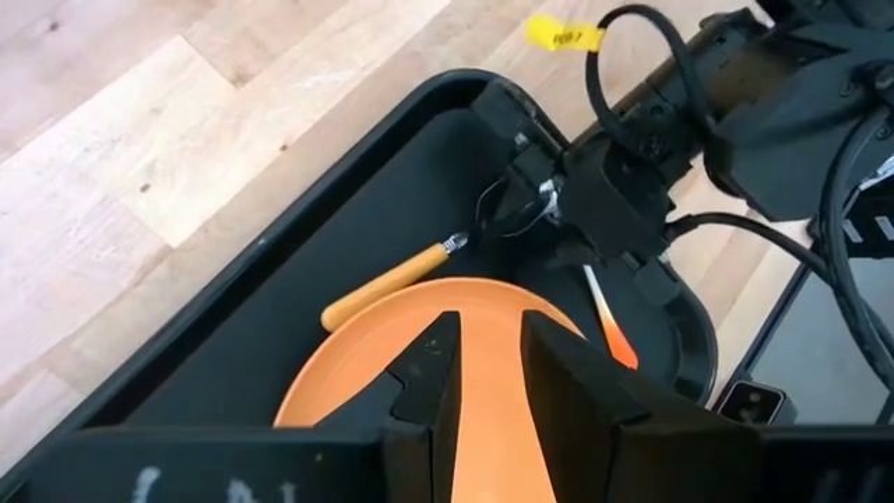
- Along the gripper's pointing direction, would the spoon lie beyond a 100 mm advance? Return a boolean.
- True
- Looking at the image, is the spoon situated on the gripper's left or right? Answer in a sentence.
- It's left for the spoon.
